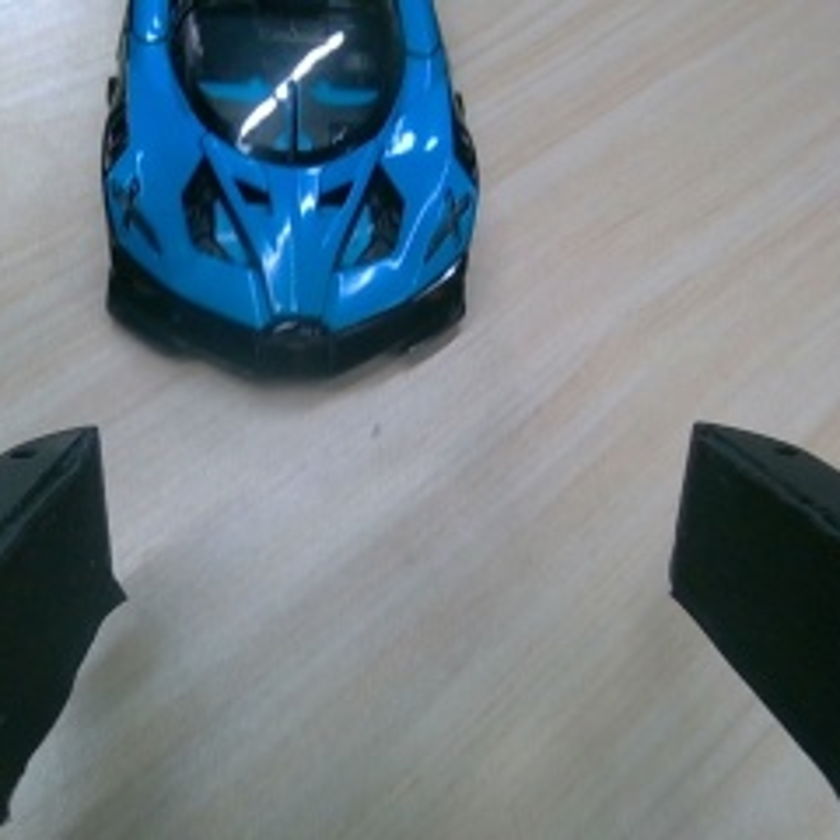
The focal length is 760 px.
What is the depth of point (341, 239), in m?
0.131
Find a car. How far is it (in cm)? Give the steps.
Location: (285, 173)
Endpoints: (103, 187), (477, 187)
Apparent size = 477 - 103 = 374 px
Physical size ~ 6.6 cm
Depth = focal length * physical size / apparent size = 760 * 6.6 / 374 = 13.4 cm
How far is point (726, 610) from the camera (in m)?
0.086
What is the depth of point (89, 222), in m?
0.152
